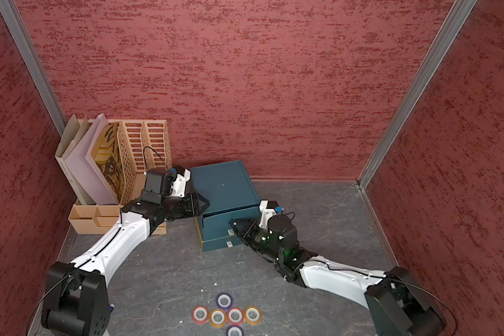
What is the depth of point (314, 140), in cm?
112.1
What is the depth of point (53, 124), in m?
1.018
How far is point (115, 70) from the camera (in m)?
0.904
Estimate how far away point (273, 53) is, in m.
0.863
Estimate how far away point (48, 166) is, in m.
0.976
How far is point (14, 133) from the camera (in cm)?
81.7
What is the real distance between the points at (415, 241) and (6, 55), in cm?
135.4
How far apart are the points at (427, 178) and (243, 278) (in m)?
0.662
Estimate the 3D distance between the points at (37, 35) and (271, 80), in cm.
70.4
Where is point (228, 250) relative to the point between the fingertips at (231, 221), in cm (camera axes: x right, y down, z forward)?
0.0, 11.0, 14.0
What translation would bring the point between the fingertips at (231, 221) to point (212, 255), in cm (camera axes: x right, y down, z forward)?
-5.8, 12.5, 13.0
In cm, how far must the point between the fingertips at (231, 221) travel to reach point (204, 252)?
19.3
